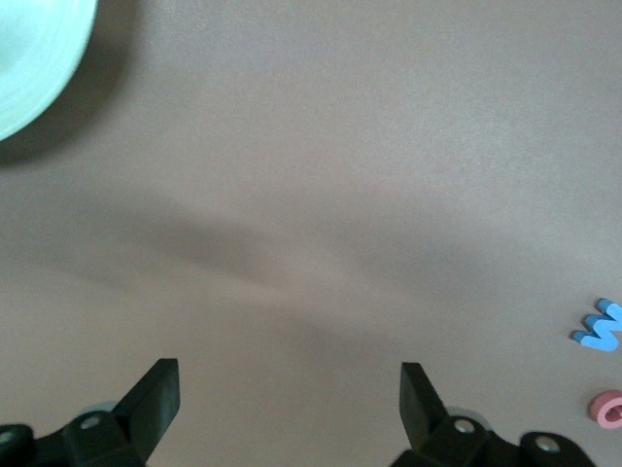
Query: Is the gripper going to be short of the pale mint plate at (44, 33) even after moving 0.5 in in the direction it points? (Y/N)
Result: Y
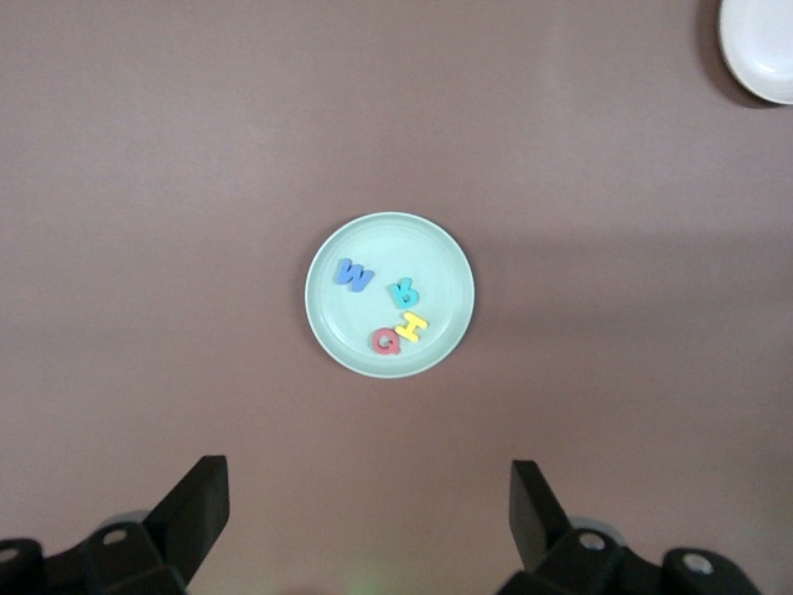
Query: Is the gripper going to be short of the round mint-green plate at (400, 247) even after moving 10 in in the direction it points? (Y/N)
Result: Y
